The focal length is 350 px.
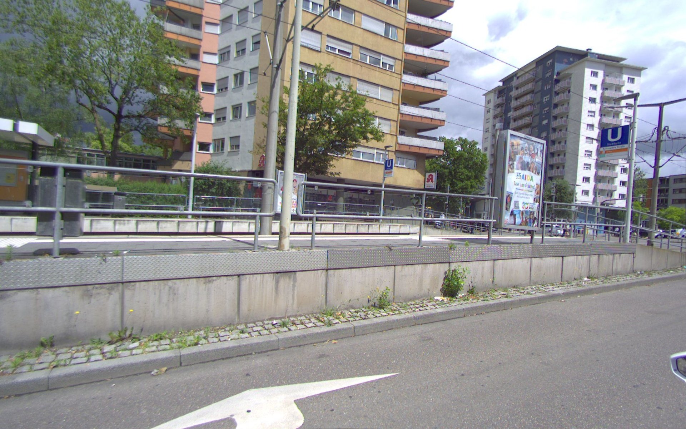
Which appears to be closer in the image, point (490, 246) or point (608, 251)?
point (490, 246)

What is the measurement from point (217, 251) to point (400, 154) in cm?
3083

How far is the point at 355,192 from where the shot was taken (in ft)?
118

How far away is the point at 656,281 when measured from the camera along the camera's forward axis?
8.91m

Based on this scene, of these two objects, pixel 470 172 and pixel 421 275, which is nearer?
pixel 421 275

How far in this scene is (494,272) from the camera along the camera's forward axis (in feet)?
22.3

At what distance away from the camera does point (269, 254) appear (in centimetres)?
443

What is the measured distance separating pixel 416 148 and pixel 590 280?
2662 cm

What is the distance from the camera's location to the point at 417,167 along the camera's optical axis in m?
34.6

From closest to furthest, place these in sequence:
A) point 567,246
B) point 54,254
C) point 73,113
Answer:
point 54,254 → point 567,246 → point 73,113

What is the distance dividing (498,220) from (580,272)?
11.1ft

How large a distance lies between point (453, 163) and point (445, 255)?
37.3 m

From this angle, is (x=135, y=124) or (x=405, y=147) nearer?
(x=135, y=124)

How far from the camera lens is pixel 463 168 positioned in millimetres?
41353

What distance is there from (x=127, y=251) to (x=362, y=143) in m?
28.6

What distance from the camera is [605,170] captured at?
76.9 m

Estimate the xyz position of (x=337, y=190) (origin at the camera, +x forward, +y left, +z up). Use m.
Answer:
(31.46, 0.75, 2.26)

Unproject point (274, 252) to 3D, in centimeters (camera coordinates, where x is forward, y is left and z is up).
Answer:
(446, 90, -44)

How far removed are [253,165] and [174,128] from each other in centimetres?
678

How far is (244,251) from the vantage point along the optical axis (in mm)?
4283

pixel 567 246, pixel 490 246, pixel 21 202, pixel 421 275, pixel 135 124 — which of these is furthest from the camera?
pixel 135 124

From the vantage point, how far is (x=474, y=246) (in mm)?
6488

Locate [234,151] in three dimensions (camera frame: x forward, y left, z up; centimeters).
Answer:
(3118, 981, 556)
